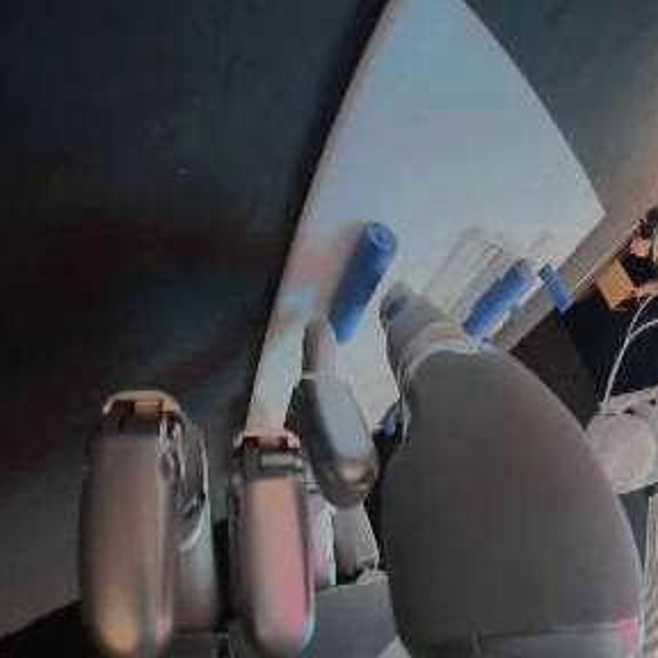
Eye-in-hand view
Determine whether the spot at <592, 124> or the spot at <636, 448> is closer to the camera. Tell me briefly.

Should be the spot at <592, 124>.

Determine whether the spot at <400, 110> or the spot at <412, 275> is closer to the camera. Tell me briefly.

Should be the spot at <400, 110>.

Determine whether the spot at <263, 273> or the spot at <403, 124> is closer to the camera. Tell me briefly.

Should be the spot at <403, 124>.

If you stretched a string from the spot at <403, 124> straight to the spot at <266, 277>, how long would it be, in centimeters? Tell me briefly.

Around 6.6 cm.

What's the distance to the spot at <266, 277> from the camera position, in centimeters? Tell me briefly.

The spot at <266, 277> sits about 12.0 cm away.

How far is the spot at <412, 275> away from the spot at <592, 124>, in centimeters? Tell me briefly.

The distance is about 14.0 cm.

